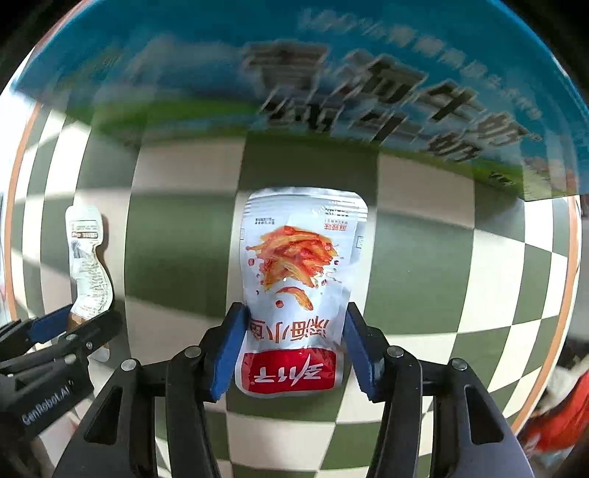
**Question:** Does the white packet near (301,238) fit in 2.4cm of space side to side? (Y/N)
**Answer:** N

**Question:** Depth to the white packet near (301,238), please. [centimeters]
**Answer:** 9.9cm

